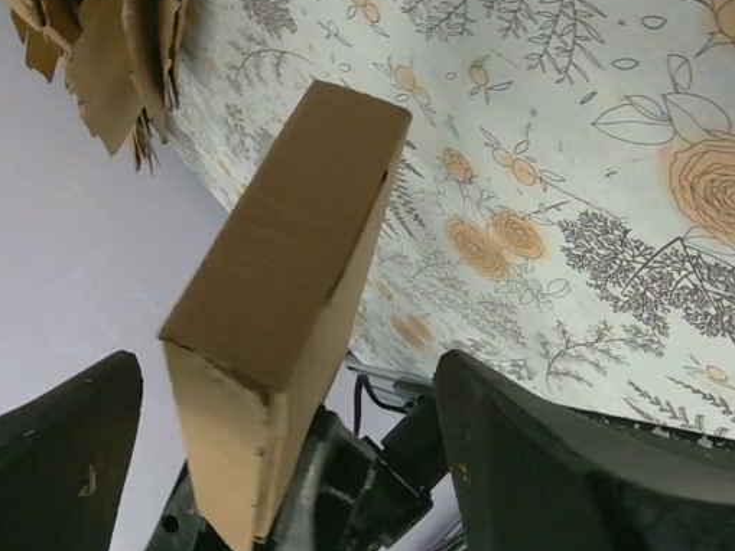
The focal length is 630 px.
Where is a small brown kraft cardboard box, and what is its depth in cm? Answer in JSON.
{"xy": [257, 328], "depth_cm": 11.8}
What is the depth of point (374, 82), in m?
0.272
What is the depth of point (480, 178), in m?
0.260
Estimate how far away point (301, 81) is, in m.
0.330
